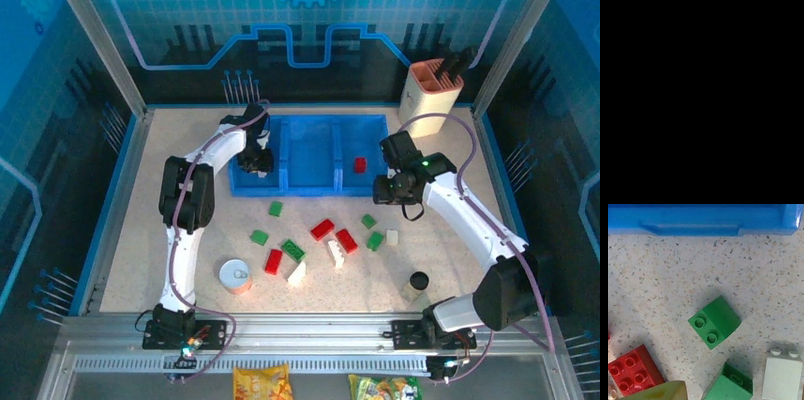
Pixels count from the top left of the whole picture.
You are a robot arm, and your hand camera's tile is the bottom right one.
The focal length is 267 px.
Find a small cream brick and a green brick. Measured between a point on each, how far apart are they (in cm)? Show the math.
Small cream brick: pixel (781, 377), depth ≈ 23.2 cm
Green brick: pixel (726, 396), depth ≈ 21.8 cm
Gap across the image ≈ 4.9 cm
Depth gap = 23.2 - 21.8 = 1.4 cm
Total distance = √(gap across the image² + depth gap²) = √(4.9² + 1.4²) = 5.1 cm
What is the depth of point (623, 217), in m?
0.188
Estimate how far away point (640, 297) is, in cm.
24.8
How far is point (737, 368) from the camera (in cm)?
24.9
